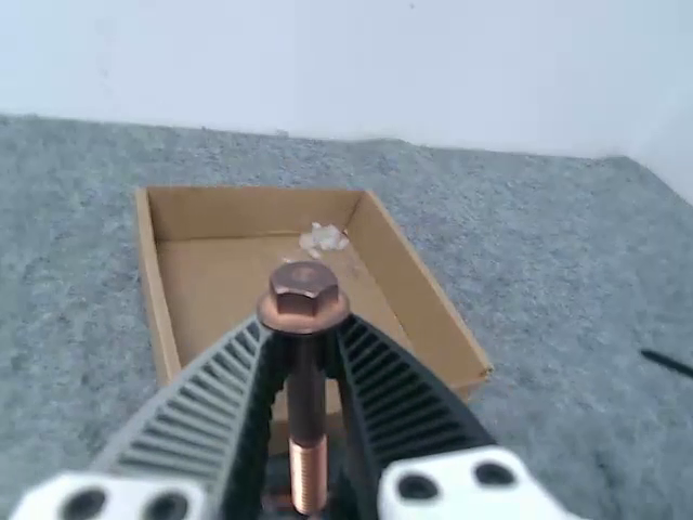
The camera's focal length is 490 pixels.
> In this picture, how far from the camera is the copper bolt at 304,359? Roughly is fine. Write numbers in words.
twelve centimetres
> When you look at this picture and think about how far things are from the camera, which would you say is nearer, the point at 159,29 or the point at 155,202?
the point at 155,202
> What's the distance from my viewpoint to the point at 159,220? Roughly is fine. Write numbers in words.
thirty-four centimetres
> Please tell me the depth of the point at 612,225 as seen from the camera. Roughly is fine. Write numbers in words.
sixty centimetres
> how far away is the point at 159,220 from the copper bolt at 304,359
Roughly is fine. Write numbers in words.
twenty-six centimetres
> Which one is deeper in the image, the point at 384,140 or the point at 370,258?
the point at 384,140
